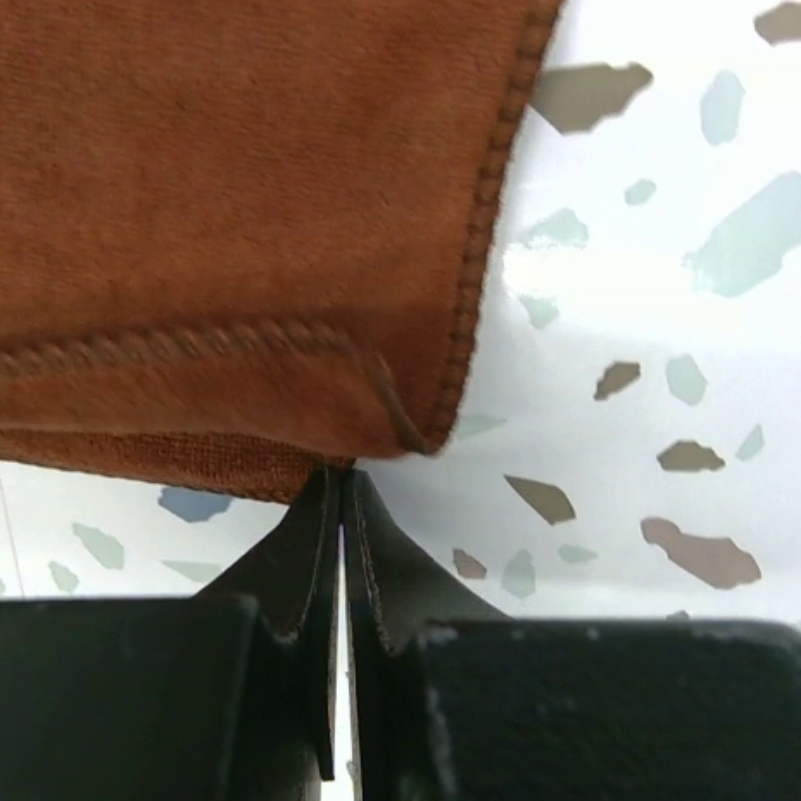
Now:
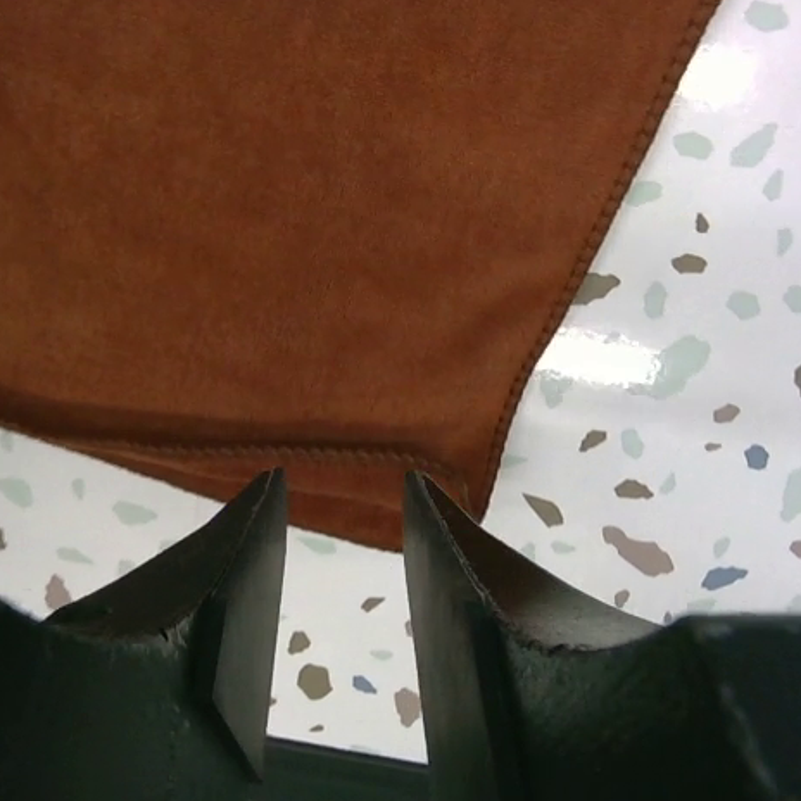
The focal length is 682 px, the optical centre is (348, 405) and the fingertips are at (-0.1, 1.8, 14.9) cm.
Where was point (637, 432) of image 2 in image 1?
[695, 359]
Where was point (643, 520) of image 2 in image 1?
[708, 504]
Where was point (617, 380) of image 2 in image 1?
[654, 271]
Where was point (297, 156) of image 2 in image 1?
out of view
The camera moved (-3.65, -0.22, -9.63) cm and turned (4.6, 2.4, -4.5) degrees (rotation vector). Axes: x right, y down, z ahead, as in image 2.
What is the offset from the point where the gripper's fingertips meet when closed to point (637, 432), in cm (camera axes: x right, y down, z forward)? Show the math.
Same point in image 1: (695, 359)
Lens distortion: small
With the camera's turn undone = (695, 359) rotated by (-4.6, -2.4, 4.5) degrees = (660, 440)
Shift in x = 660 - 637 = 23 px
Pixels from centre = 660 - 348 = 312 px
Depth = (focal length * move right - pixels from centre * move ahead) / shift = (682 * (-3.65) - 312 * (-9.63)) / 23 = (-2489.3 - (-3004.56)) / 23 = 515.26 / 23 = 22.4 cm
Right of the camera = (x - centre x) * depth / focal length = (637 - 348) * 22.4 / 682 = 9.5 cm
Down from the camera = (y - centre y) * depth / focal length = (432 - 405) * 22.4 / 682 = 0.9 cm
Offset = (right, down, depth) - fingertips = (9.5, 0.9, 22.4) - (-0.1, 1.8, 14.9) = (9.6, -0.9, 7.5) cm
Would the fingertips close on that exact spot? no
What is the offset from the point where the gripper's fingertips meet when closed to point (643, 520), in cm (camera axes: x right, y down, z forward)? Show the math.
Same point in image 1: (708, 504)
Lens distortion: small
With the camera's turn undone = (708, 504) rotated by (-4.6, -2.4, 4.5) degrees = (667, 585)
Shift in y = 585 - 520 = 65 px
Pixels from centre = 585 - 405 = 180 px
Depth = (focal length * move down - pixels from centre * move ahead) / shift = (682 * (-0.22) - 180 * (-9.63)) / 65 = (-150.04 - (-1733.4)) / 65 = 1583.36 / 65 = 24.4 cm
Right of the camera = (x - centre x) * depth / focal length = (643 - 348) * 24.4 / 682 = 10.6 cm
Down from the camera = (y - centre y) * depth / focal length = (520 - 405) * 24.4 / 682 = 4.1 cm
Offset = (right, down, depth) - fingertips = (10.6, 4.1, 24.4) - (-0.1, 1.8, 14.9) = (10.7, 2.3, 9.5) cm
Would the fingertips close on that exact spot? no
